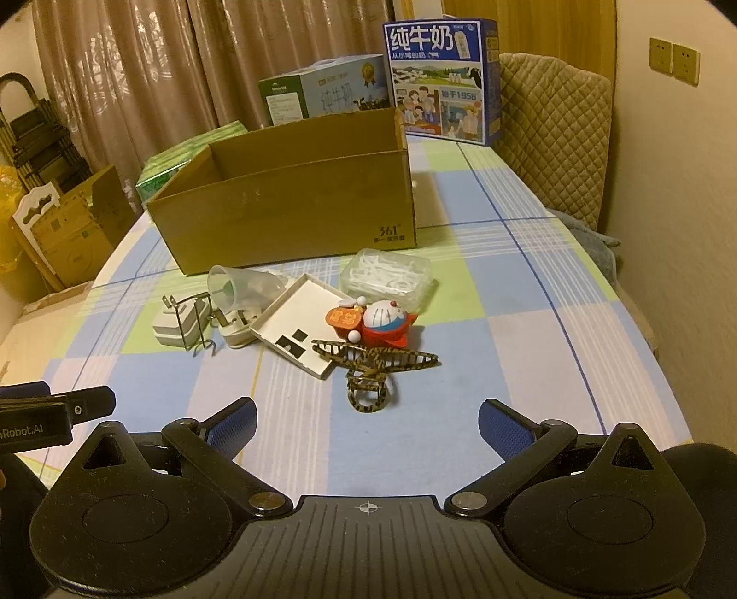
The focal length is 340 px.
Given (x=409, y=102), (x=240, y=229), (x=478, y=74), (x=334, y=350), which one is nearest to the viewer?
(x=334, y=350)

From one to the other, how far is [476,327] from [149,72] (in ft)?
6.09

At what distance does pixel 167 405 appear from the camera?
300mm

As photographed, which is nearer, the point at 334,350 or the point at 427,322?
the point at 334,350

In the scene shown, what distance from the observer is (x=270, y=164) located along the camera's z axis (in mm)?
534

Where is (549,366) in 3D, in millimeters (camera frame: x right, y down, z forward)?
(160, 41, 272)

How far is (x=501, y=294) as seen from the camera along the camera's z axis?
0.34 meters

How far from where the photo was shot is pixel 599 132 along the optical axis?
0.65 meters

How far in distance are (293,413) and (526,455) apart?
238 millimetres

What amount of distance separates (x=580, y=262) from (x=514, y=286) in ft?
0.34

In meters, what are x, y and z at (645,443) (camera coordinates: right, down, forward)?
(0.070, 0.031, 0.062)

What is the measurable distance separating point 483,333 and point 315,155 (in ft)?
1.33

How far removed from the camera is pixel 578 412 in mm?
236

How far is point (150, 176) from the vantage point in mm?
567

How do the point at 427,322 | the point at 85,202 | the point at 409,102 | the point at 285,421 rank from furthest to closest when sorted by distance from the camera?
the point at 85,202, the point at 409,102, the point at 427,322, the point at 285,421

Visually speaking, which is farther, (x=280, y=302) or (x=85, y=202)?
(x=85, y=202)

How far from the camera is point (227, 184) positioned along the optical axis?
13.55 inches

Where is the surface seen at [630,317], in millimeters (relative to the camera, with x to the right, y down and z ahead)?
(276, -2, 286)

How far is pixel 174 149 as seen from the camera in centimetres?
68.1

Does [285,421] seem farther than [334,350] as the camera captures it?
No

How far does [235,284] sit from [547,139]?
2.651 feet

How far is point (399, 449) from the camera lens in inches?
9.73

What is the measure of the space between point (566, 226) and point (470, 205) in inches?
19.20
